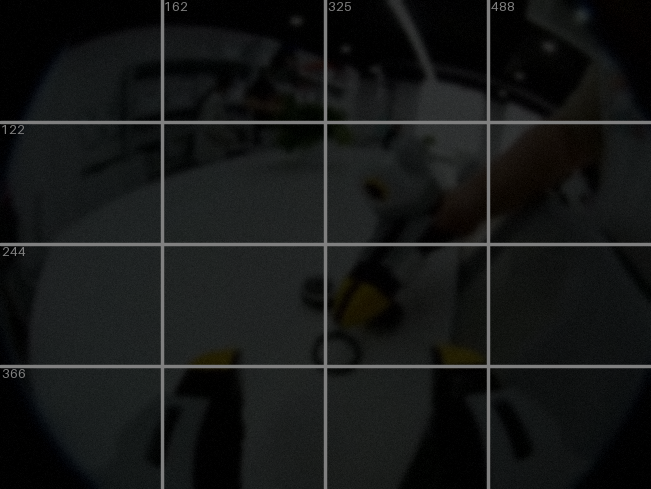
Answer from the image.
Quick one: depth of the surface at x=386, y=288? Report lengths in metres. 0.19 m
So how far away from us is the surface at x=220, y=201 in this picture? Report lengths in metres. 0.51 m
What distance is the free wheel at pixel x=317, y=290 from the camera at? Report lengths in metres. 0.24 m
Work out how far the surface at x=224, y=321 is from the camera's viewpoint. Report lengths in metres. 0.21 m
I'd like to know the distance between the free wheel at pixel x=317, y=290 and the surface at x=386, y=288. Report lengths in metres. 0.08 m
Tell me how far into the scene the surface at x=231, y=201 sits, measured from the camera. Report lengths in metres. 0.51 m
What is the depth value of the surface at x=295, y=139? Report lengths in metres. 0.78 m
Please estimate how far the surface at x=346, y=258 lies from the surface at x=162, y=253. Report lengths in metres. 0.33 m
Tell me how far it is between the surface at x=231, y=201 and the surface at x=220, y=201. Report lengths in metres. 0.03 m
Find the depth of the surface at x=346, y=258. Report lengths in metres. 0.33 m
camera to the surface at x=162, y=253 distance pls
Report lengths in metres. 0.30 m
